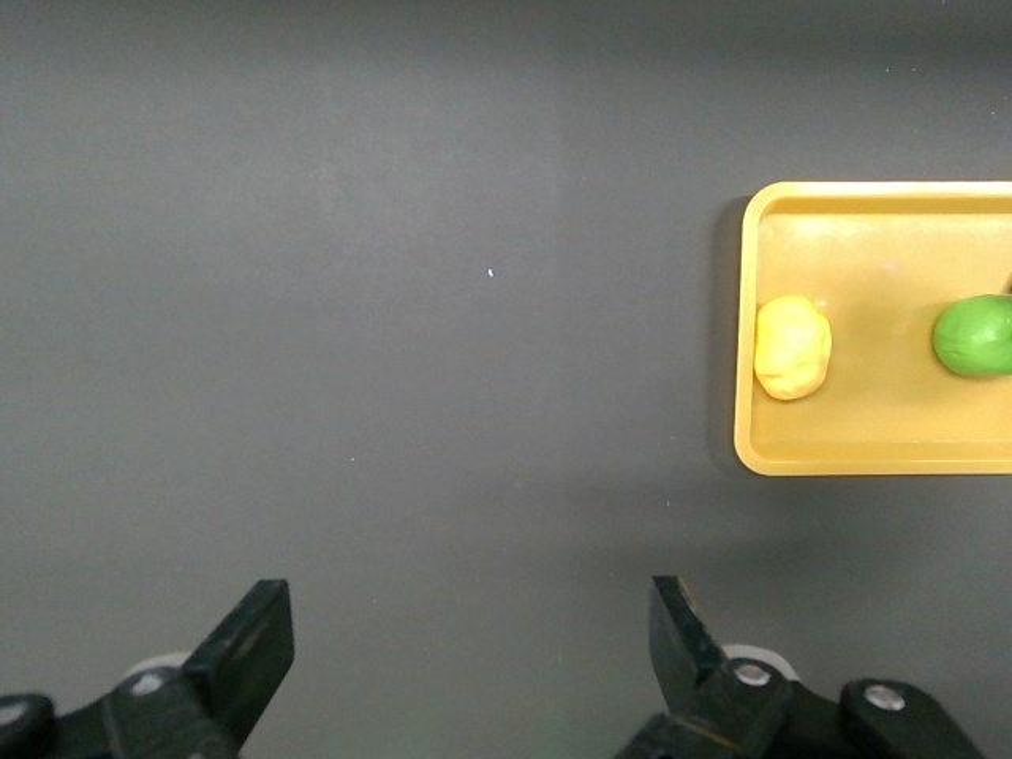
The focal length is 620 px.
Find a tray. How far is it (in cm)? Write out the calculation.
Pixel: (884, 451)
Edge pixels: (866, 182), (866, 475)
Size in pixels = 475 - 182 = 293 px
Actual size ≈ 26.3 cm
Distance from the camera = focal length × actual size / size in pixels = 620 × 26.3 / 293 = 55.7 cm
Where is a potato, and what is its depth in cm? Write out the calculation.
Pixel: (789, 350)
Edge pixels: (790, 401), (796, 295)
Size in pixels = √((796 - 790)² + (401 - 295)²) = 106 px
Actual size ≈ 9.6 cm
Distance from the camera = focal length × actual size / size in pixels = 620 × 9.6 / 106 = 56.2 cm
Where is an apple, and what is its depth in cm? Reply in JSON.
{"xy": [973, 336], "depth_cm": 52.9}
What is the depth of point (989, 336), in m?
0.52
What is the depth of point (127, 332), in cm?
57.1
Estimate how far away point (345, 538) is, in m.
0.60
